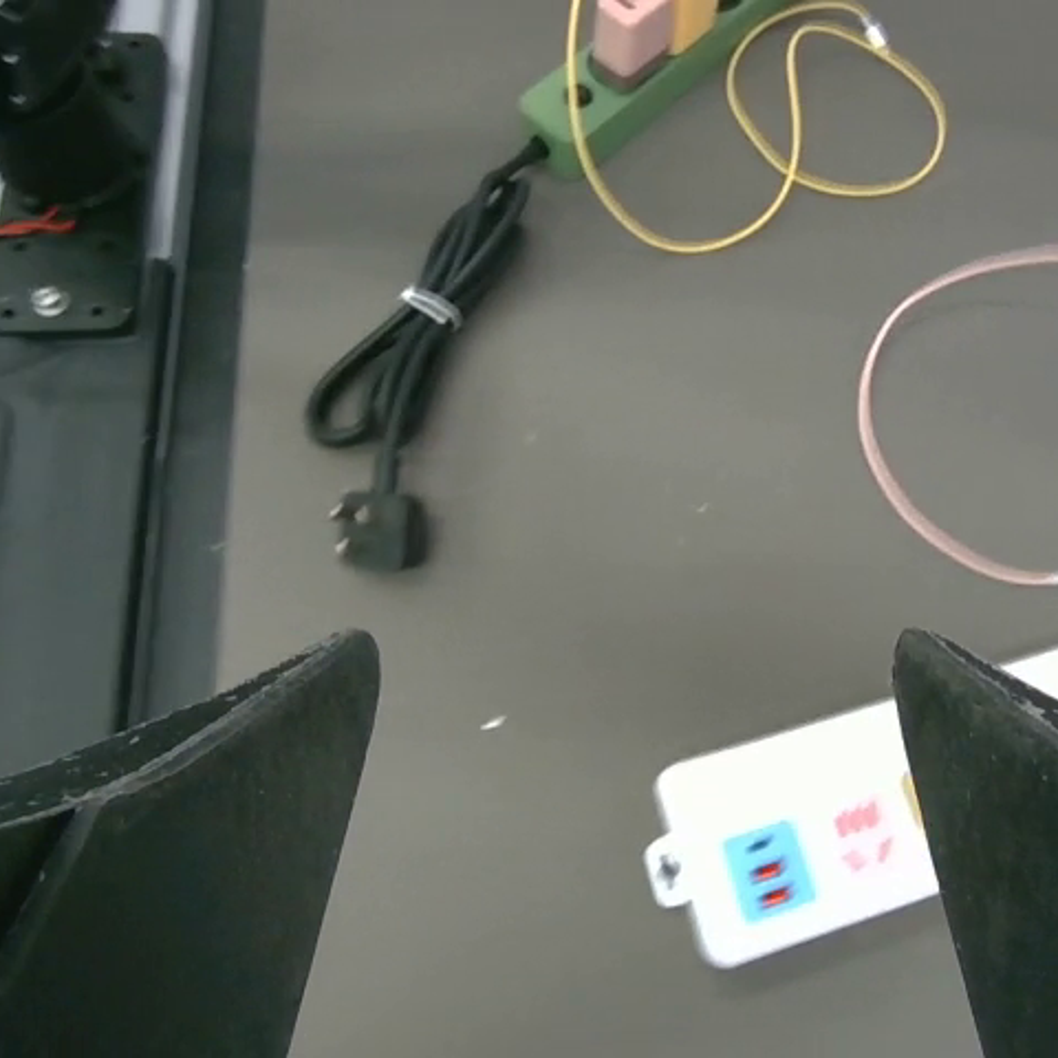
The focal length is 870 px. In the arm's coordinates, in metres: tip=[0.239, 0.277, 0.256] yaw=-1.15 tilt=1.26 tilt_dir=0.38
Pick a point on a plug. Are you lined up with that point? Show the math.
Plug: pixel (384, 534)
Where the gripper would land, going straight down: (562, 794)
Offset right in the image ≈ -0.084 m
Offset up in the image ≈ 0.106 m
Image right, in the arm's axes = (cos(yaw), sin(yaw)) = (cos(-1.15), sin(-1.15)) = (0.408, -0.913)
Image up, in the arm's axes = (-sin(yaw), cos(yaw)) = (0.913, 0.408)
Move = offset right · image right + offset up · image up = -0.084 · (0.408, -0.913) + 0.106 · (0.913, 0.408) = (0.063, 0.120) m
Target = tip + move = (0.239, 0.277) + (0.063, 0.120) = (0.302, 0.397) m
Distance to move = √(0.063² + 0.120²) = 0.136 m
Lined up (within 0.02 m)? 0.136 ≥ 0.02, so no
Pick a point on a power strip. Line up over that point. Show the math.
Power strip: pixel (796, 843)
Where the gripper would land, going straight down: (562, 794)
Offset right in the image ≈ 0.093 m
Offset up in the image ≈ -0.021 m
Image right, in the arm's axes = (cos(yaw), sin(yaw)) = (cos(-1.15), sin(-1.15)) = (0.408, -0.913)
Image up, in the arm's axes = (-sin(yaw), cos(yaw)) = (0.913, 0.408)
Move = offset right · image right + offset up · image up = 0.093 · (0.408, -0.913) + (-0.021) · (0.913, 0.408) = (0.019, -0.093) m
Target = tip + move = (0.239, 0.277) + (0.019, -0.093) = (0.258, 0.184) m
Distance to move = √(0.019² + (-0.093)²) = 0.095 m
Lined up already (within 0.02 m)? 0.095 ≥ 0.02, so no
